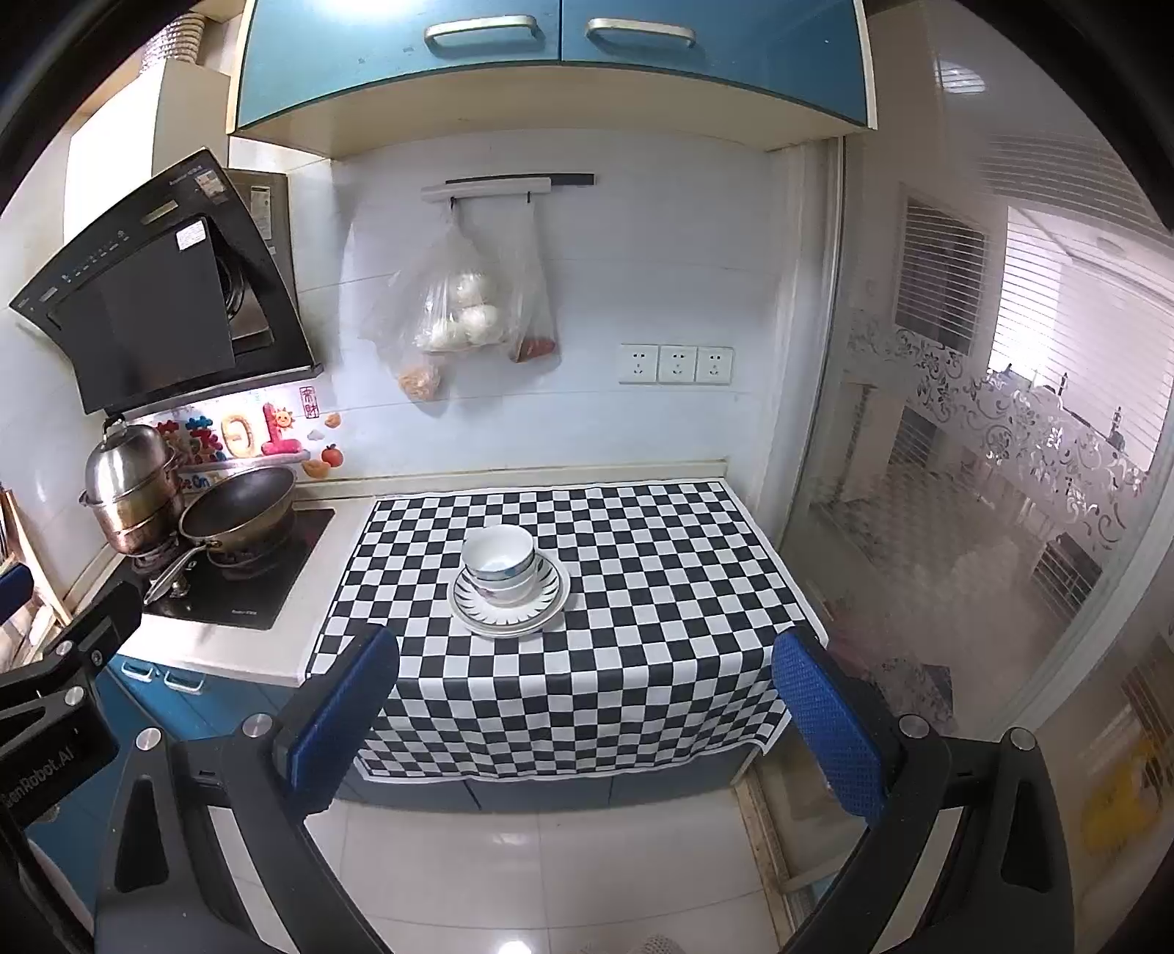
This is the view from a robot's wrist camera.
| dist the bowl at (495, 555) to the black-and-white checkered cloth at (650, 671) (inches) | 12.1 |
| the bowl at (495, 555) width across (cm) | 11.7 |
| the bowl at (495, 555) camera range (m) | 0.718 |
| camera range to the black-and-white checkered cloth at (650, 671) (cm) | 64.6 |
